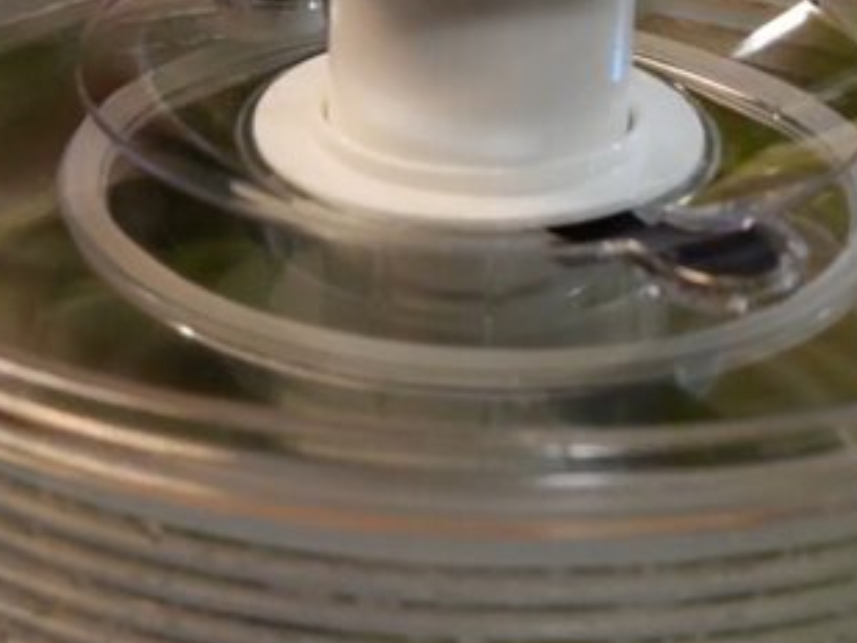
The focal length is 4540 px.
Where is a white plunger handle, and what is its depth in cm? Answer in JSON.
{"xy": [481, 87], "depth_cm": 69.1}
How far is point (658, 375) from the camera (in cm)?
67.8
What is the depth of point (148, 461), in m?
0.641
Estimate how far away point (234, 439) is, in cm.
64.0
